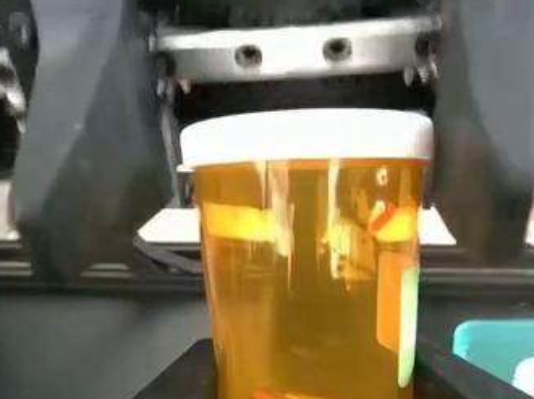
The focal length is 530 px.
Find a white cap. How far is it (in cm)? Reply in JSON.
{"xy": [334, 133], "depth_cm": 7.5}
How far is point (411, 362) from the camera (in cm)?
9.4
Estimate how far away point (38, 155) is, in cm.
6.3
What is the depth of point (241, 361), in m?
0.086
